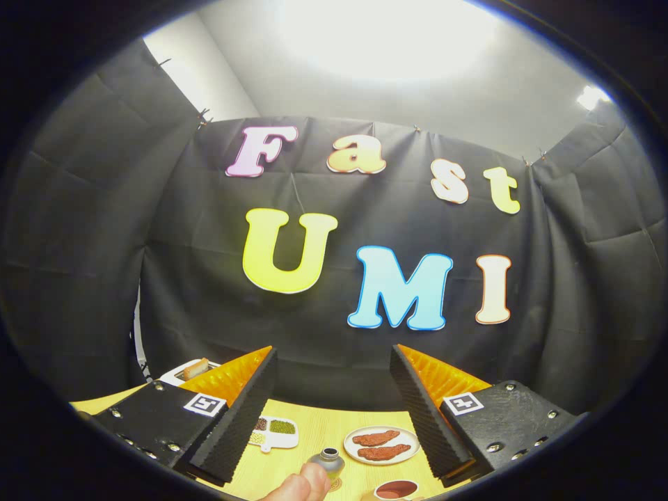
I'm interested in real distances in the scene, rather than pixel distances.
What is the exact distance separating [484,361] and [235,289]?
0.941 m

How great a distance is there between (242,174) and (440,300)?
89.2 centimetres

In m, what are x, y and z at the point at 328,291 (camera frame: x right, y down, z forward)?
(-0.016, 0.145, 0.686)

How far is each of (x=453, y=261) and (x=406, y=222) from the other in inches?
8.87

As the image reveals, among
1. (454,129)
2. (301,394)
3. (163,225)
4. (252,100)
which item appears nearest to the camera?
(301,394)

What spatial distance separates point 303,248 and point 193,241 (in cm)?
42.4

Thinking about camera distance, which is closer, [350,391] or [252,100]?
[350,391]

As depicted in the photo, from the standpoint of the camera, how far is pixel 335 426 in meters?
0.446

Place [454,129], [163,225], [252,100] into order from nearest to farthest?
[163,225] < [454,129] < [252,100]

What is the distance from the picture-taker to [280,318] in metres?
0.668

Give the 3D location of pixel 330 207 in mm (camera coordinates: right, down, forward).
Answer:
(-11, -168, 758)

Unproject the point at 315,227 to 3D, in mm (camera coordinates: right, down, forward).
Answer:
(-60, -87, 737)

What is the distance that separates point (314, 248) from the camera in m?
0.718

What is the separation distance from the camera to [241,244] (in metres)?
0.726

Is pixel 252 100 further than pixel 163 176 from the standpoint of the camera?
Yes

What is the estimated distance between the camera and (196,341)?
25.52 inches

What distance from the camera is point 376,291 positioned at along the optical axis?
2.236 feet

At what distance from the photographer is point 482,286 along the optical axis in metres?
0.682

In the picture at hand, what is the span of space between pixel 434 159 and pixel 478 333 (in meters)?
0.797

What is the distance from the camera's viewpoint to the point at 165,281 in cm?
69.6

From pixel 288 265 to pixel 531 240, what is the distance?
100.2cm

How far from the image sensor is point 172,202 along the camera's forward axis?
774 mm

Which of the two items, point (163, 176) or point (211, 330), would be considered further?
point (163, 176)
